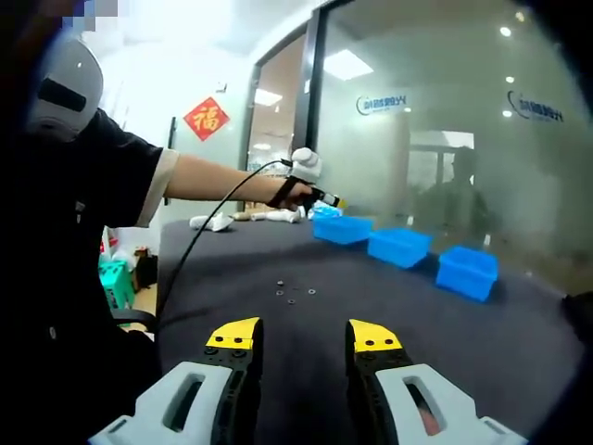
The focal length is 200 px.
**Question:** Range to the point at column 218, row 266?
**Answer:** 31.2 centimeters

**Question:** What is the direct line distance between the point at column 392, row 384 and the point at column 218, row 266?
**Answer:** 32.0 centimeters

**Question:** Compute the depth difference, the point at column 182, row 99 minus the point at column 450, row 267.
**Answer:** 95.9 centimeters

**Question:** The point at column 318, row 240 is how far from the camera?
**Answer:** 53.8 centimeters

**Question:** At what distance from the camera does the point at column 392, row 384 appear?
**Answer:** 4.8 centimeters

